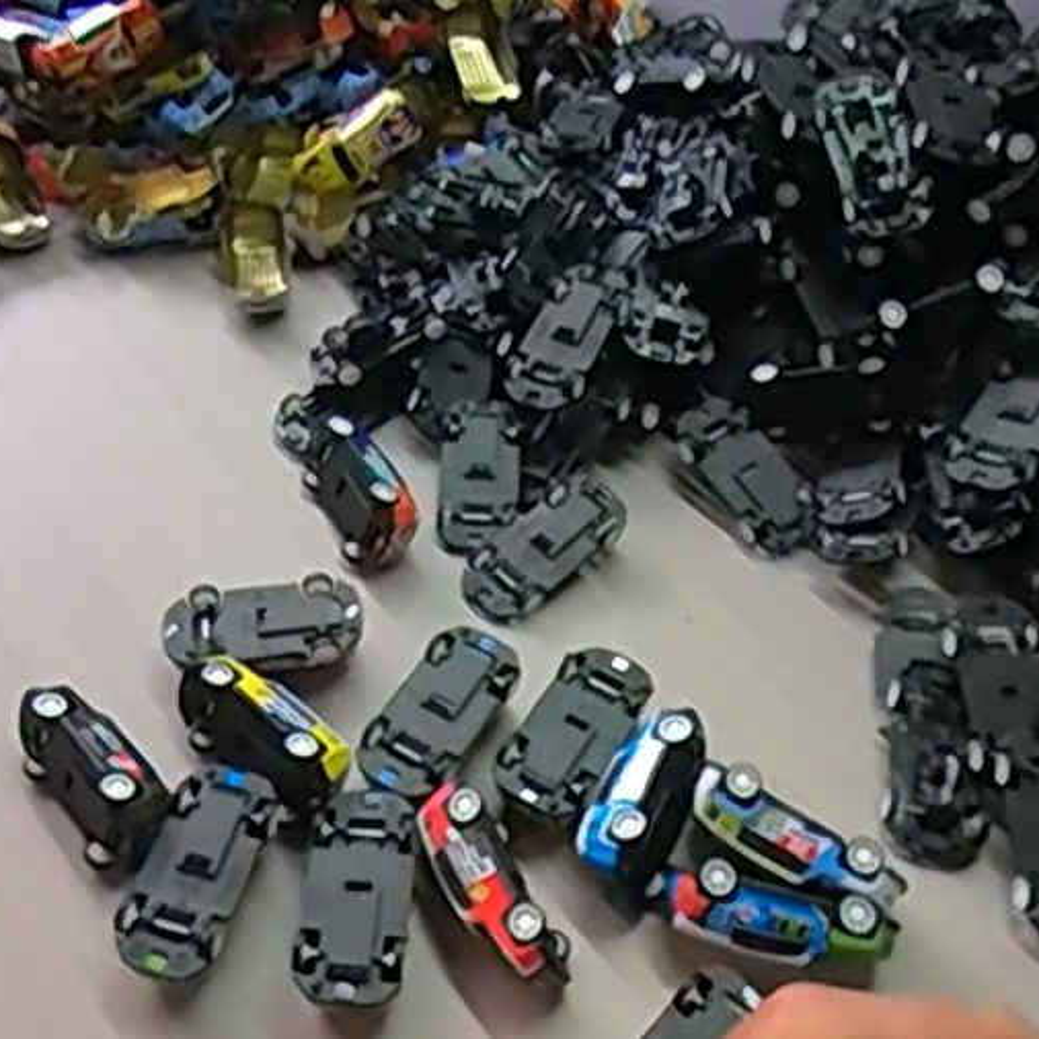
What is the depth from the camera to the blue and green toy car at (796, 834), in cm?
38.5
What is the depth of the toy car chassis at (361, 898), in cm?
37.1
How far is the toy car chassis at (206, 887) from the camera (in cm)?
37.5
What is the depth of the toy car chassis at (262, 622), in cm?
43.6
